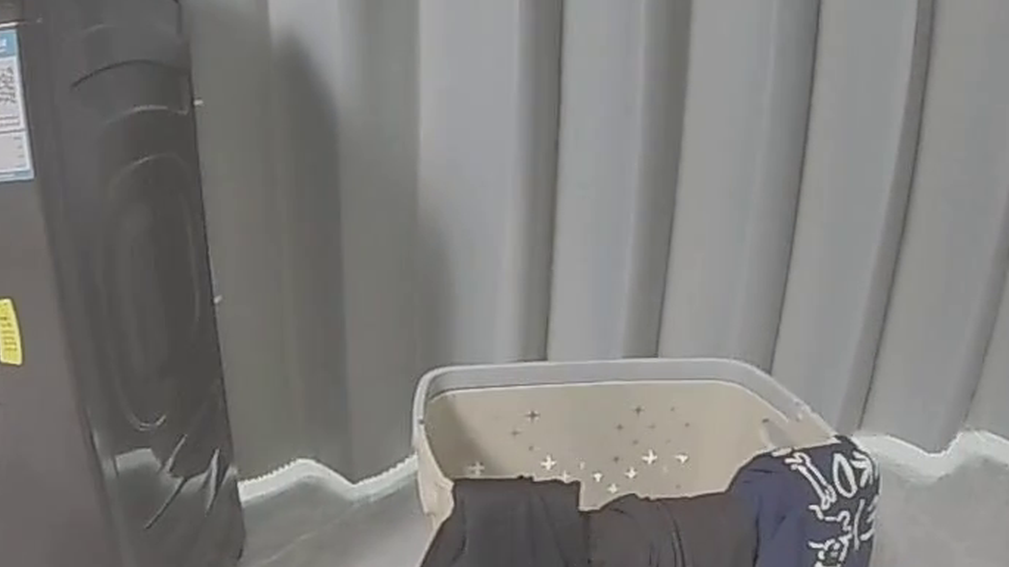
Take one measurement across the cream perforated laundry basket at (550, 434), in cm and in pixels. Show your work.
True size ≈ 40.6 cm
Endpoints: (414, 452), (801, 402)
Size in the image = sqrt((801 - 414)^2 + (452 - 402)^2) = 390 px
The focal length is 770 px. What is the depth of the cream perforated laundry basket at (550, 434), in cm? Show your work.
Distance from the camera = focal length * true size / size in the image = 770 * 40.6 / 390 = 80.2 cm
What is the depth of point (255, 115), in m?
1.069
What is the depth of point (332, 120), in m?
1.020
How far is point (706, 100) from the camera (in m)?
1.047
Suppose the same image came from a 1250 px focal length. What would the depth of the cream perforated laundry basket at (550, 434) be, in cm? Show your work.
Distance from the camera = focal length * true size / size in the image = 1250 * 40.6 / 390 = 130.1 cm
